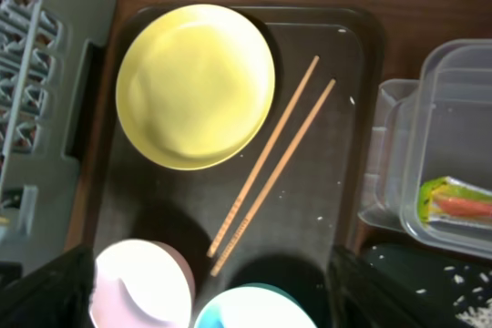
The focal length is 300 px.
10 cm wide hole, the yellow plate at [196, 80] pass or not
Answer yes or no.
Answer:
No
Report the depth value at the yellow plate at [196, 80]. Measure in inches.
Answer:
Close to 14 in.
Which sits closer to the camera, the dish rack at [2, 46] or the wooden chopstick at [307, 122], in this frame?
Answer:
The wooden chopstick is nearer.
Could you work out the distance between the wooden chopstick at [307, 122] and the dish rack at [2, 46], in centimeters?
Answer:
The distance is about 43 cm.
